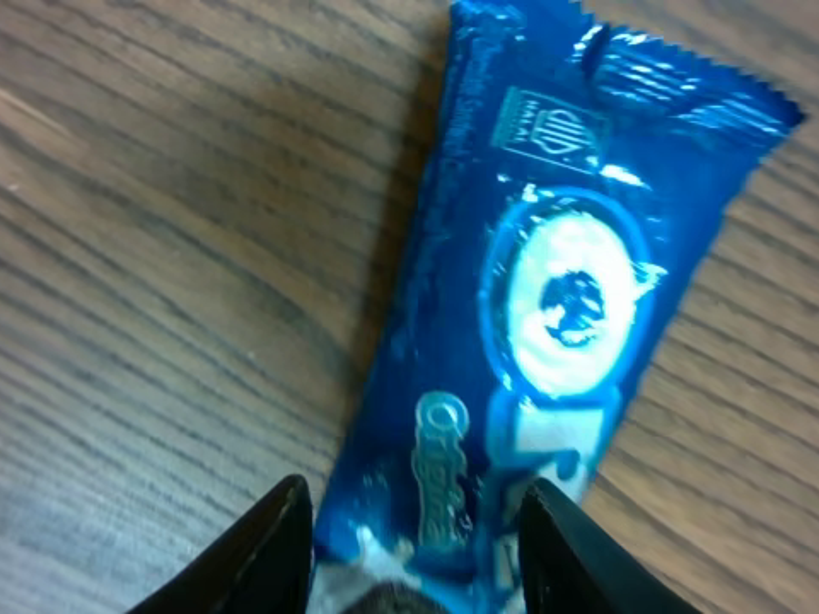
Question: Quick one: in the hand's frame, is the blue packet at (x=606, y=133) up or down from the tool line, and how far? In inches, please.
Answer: You'd move 2.3 in up.

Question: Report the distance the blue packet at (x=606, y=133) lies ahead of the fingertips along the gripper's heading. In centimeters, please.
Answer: The blue packet at (x=606, y=133) is 1.8 cm ahead.

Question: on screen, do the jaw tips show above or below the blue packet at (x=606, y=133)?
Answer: In the photo, the jaw tips are below the blue packet at (x=606, y=133).

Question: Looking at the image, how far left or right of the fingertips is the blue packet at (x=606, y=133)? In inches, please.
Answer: Roughly 1.2 in to the right.

